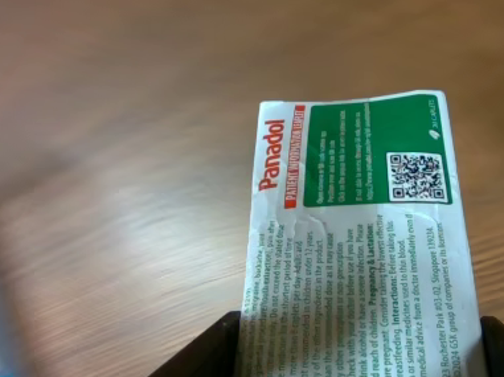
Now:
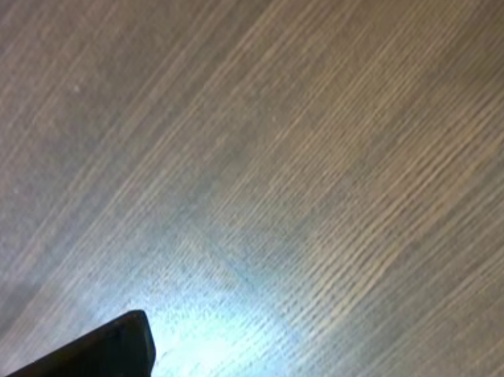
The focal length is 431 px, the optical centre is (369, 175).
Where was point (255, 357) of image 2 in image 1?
hidden
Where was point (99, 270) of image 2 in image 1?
[130, 174]
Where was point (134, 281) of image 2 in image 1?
[162, 201]
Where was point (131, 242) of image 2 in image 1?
[176, 160]
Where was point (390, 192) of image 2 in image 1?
[490, 234]
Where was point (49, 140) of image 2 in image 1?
[129, 10]
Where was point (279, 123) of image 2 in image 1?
hidden
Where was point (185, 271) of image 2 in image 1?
[222, 217]
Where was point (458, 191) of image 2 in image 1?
out of view
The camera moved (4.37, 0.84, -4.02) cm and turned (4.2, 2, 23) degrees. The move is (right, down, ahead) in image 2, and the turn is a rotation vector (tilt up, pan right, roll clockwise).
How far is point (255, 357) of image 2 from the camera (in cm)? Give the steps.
In image 1: hidden, so can't triangulate
Estimated depth ≈ 24.7 cm
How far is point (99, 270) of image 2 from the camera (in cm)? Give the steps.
In image 1: (130, 174)
Lens distortion: small
Corrected for the turn = (130, 174) rotated by (-4.2, -2, -23) degrees = (133, 305)
Parallax in y = 305 − 270 = 35 px
Pixels from centre = 305 − 175 = 130 px
Depth = (focal length × move down − pixels from centre × move ahead) / parallax = (431 × 0.84 − 130 × (-4.02)) / 35 = (362.04 − (-522.6)) / 35 = 884.64 / 35 = 25.3 cm
